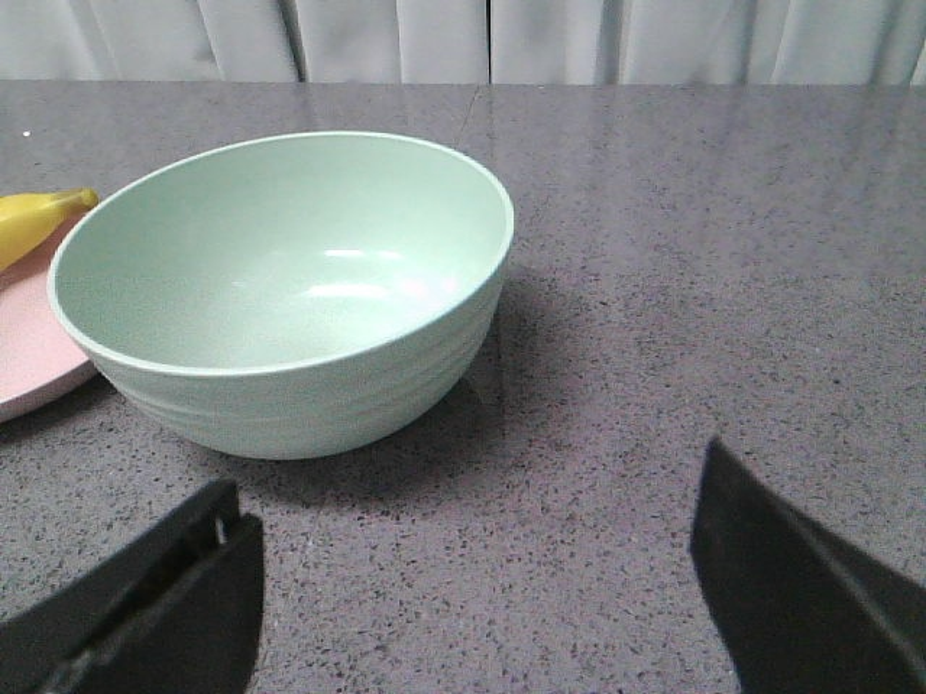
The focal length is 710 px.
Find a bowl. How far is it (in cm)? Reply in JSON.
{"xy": [287, 292], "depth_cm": 40.5}
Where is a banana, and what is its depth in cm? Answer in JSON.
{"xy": [31, 216], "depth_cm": 45.0}
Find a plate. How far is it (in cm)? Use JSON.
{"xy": [44, 365], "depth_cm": 39.2}
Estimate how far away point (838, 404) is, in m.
0.347
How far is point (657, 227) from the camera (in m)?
0.483
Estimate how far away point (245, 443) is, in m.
0.281
